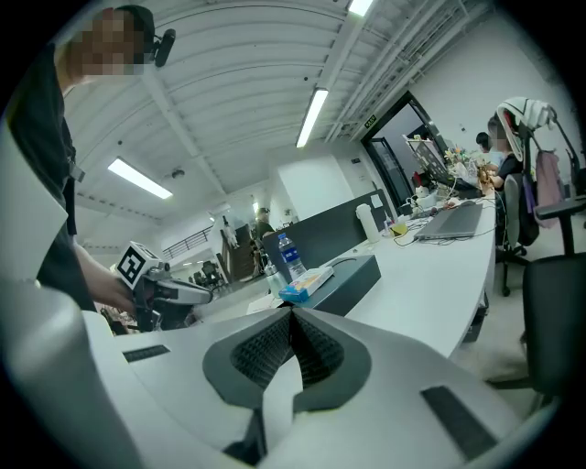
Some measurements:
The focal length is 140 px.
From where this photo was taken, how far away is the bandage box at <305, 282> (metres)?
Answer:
Depth: 0.33 metres.
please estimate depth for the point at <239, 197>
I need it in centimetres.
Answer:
It's about 373 centimetres away.
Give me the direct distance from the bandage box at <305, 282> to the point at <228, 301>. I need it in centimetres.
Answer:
The distance is about 383 centimetres.
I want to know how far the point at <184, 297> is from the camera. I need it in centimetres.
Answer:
I'd say 19 centimetres.
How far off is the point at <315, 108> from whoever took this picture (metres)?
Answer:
I'd estimate 1.48 metres.
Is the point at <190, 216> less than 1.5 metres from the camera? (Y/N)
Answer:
N
